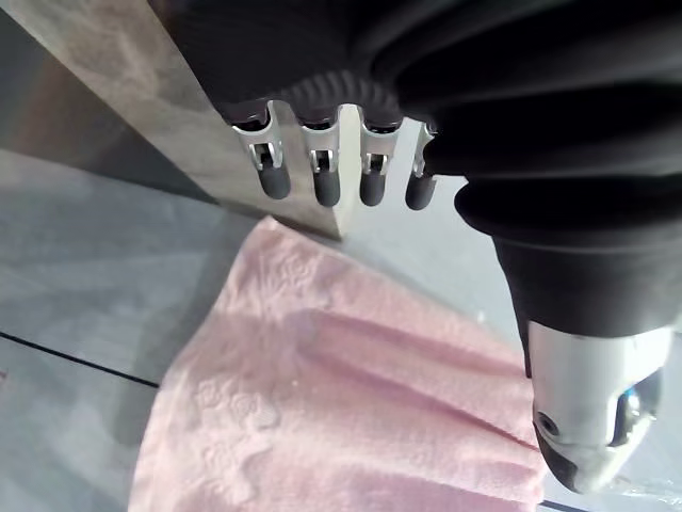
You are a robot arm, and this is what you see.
In terms of depth, which comes first from the camera: the towel at 352,405 or the point at 135,239? Return JSON.
=> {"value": "towel at 352,405"}
Need to know how much deeper the point at 30,483 is than the point at 600,389. Report lengths in inches. Return JSON.
=> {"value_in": 10.6}
From the camera's point of view, is the point at 74,317 or the point at 431,427 farther away? Return JSON.
=> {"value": "point at 74,317"}
How far is the point at 66,276 from me, looking through this camera? Report lengths in inches. Return JSON.
=> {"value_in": 14.9}
